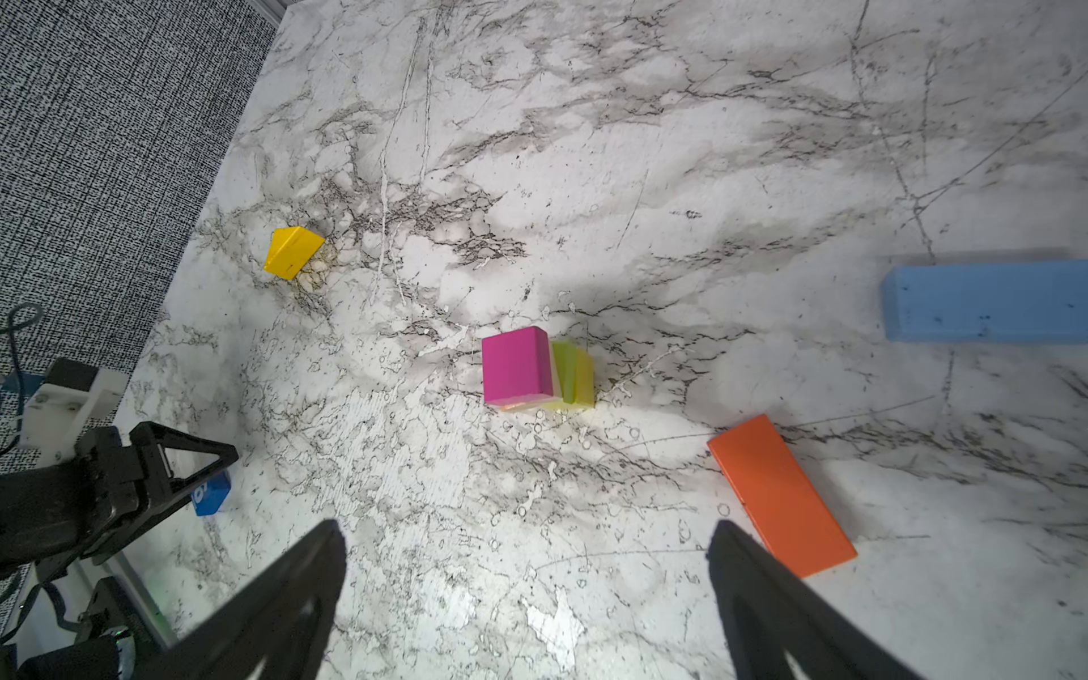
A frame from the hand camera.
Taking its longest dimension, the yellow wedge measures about 5.7 cm.
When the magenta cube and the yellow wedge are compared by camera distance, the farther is the yellow wedge.
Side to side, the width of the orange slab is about 3.0 cm.
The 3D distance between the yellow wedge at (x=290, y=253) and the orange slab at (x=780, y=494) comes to 43.1 cm.
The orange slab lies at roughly 16.8 cm from the camera.
